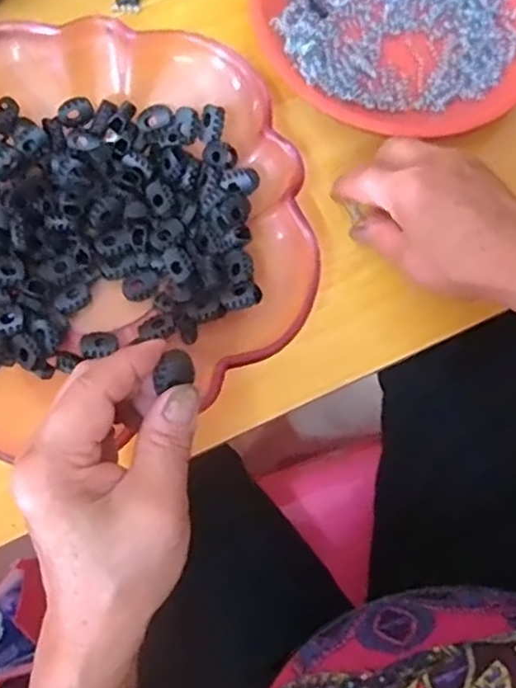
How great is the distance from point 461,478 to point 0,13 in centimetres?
49.9

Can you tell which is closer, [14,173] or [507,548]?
[14,173]

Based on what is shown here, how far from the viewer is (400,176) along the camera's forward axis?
13.84 inches

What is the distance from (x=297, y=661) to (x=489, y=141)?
0.367 metres

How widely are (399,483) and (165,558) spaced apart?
328mm

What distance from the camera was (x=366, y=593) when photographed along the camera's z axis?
531 millimetres

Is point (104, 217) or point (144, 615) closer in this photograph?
point (144, 615)

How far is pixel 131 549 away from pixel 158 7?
1.243 feet

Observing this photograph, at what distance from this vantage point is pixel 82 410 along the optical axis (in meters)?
0.246

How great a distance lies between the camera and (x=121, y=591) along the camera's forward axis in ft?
0.787

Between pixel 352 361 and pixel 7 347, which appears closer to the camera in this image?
pixel 7 347

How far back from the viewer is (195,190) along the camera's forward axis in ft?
1.306

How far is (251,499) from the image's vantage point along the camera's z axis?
0.515m

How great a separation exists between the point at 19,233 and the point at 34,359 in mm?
75

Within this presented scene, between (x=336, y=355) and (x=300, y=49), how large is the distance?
20.4 cm

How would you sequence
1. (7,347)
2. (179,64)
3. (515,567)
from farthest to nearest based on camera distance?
(515,567) → (179,64) → (7,347)

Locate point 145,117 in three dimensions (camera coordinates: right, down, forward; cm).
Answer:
(-7.0, -13.9, 40.3)

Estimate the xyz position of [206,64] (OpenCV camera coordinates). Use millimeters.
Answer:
(-31, -164, 388)

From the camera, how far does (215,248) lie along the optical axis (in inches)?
15.33

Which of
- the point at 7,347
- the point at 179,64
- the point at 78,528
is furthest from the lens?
the point at 179,64

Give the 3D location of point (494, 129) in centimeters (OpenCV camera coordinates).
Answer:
(16.4, -15.0, 47.8)

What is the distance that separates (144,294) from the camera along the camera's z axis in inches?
15.28

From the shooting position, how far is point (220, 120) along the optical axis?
0.391 m
